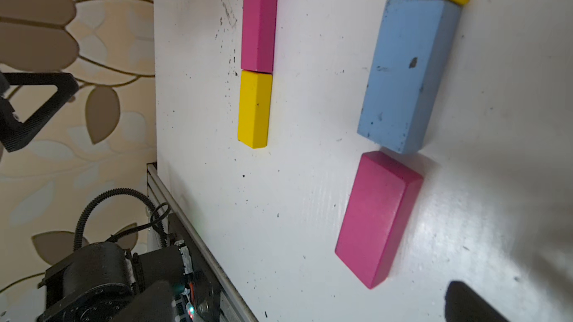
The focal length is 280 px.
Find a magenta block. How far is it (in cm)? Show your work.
Location: (376, 217)
Edges: (346, 209), (404, 231)
Apparent span = sqrt((404 - 346)**2 + (231 - 209)**2) = 62 px
True span ~ 3.0 cm
Distance = focal length * true span / apparent span = 280 * 3.0 / 62 = 13.5 cm
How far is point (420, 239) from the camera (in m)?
0.134
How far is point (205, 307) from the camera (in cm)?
33.7
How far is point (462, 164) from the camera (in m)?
0.117
